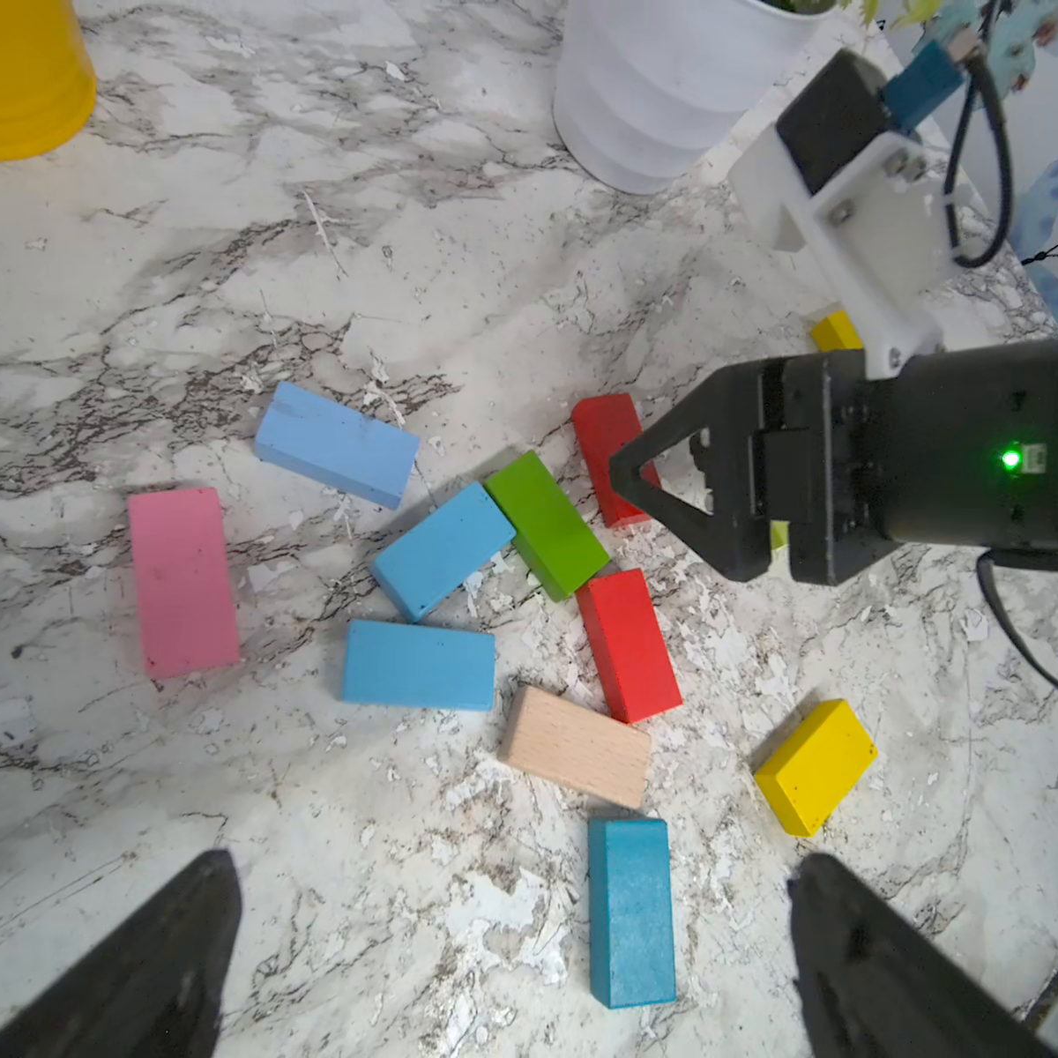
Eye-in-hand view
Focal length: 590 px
From where the picture was taken, the teal block at column 631, row 911 is about 0.23 m away.
The maximum extent of the pink block at column 183, row 583 is roughly 0.06 m.
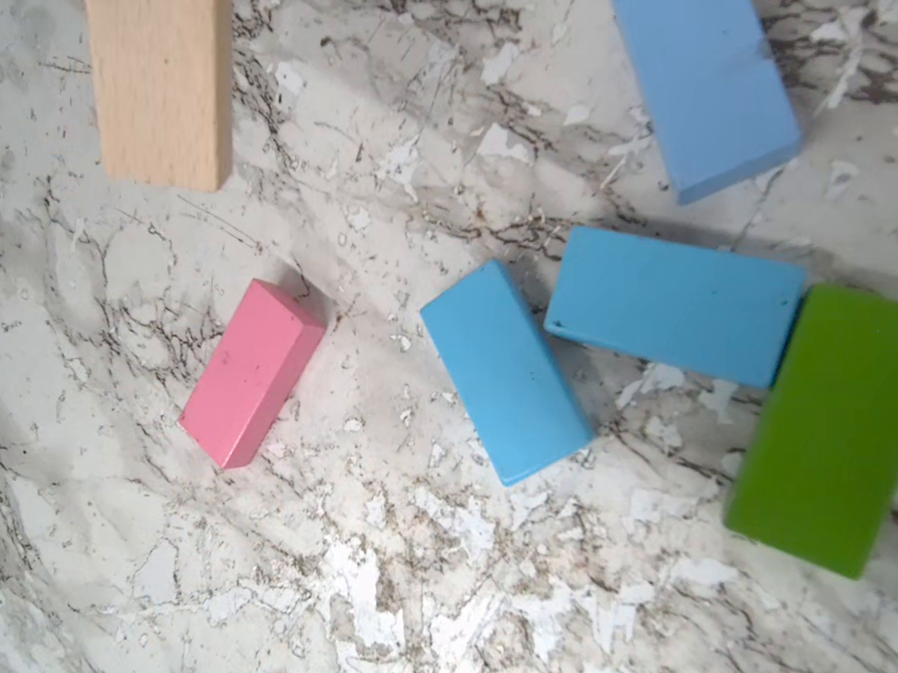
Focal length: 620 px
From where the picture was taken, the green block at column 841, row 426 is about 0.15 m away.
